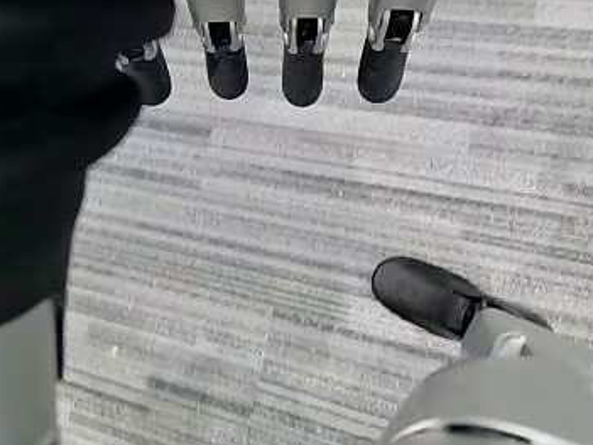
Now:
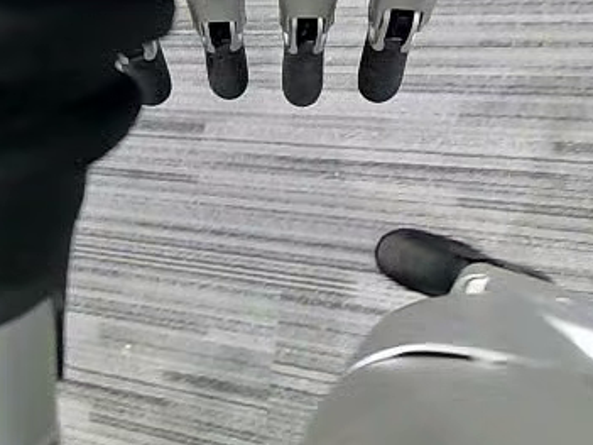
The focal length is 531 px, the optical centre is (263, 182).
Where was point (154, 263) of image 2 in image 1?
[149, 266]
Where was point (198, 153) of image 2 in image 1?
[202, 159]
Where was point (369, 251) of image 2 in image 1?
[366, 275]
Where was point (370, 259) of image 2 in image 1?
[366, 284]
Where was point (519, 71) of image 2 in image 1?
[536, 106]
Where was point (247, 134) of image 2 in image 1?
[253, 144]
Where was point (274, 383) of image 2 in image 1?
[258, 401]
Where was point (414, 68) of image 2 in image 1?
[429, 92]
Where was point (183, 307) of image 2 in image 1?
[173, 313]
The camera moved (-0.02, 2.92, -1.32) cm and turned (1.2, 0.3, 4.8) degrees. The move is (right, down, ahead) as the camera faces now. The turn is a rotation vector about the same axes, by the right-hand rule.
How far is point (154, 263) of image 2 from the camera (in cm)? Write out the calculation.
Match in image 1: (149, 266)
Lens distortion: small
With the camera's turn undone = (149, 266) rotated by (-1.2, -0.3, -4.8) degrees = (154, 287)
Shift in y = 287 - 263 = 24 px
Pixels from centre = 287 - 182 = 105 px
Depth = (focal length × move down - pixels from centre × move ahead) / shift = (531 × 2.92 - 105 × (-1.32)) / 24 = (1550.52 - (-138.6)) / 24 = 1689.12 / 24 = 70.4 cm
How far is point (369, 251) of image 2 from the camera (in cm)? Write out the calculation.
Match in image 1: (366, 275)
Lens distortion: small
With the camera's turn undone = (366, 275) rotated by (-1.2, -0.3, -4.8) degrees = (371, 278)
Shift in y = 278 - 251 = 27 px
Pixels from centre = 278 - 182 = 96 px
Depth = (focal length × move down - pixels from centre × move ahead) / shift = (531 × 2.92 - 96 × (-1.32)) / 27 = (1550.52 - (-126.72)) / 27 = 1677.24 / 27 = 62.1 cm
